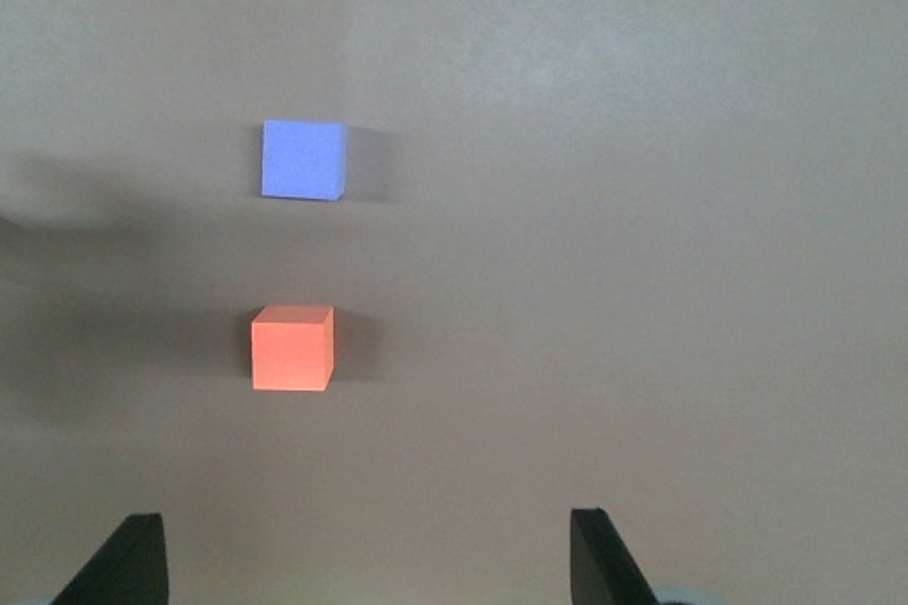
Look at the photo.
Am I right that the blue block at (305, 153) is wider than 4 centimeters?
yes
